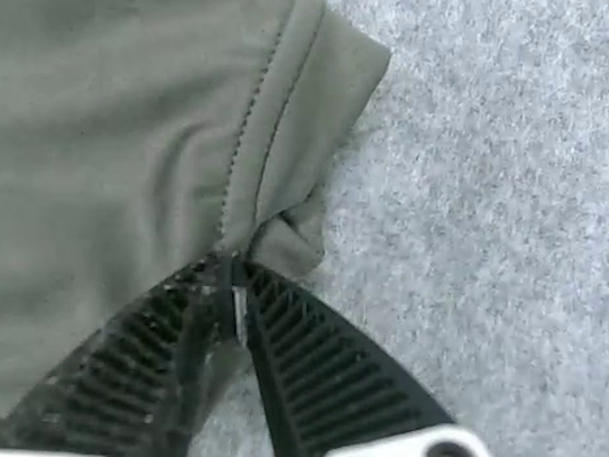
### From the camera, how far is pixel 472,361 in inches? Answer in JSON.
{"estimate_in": 7.1}

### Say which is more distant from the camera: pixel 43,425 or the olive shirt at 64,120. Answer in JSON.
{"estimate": "olive shirt at 64,120"}

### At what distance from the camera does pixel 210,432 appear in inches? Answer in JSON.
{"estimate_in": 6.1}

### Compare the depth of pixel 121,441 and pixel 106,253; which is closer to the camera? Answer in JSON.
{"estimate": "pixel 121,441"}

